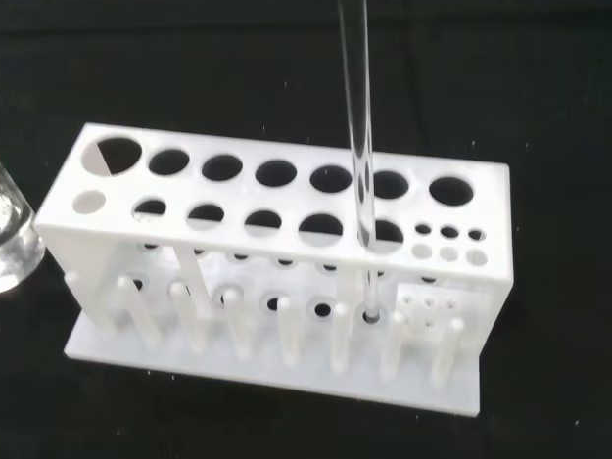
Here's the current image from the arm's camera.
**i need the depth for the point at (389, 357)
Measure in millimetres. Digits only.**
305

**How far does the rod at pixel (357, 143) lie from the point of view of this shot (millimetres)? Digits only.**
215

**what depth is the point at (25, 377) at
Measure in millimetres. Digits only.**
337

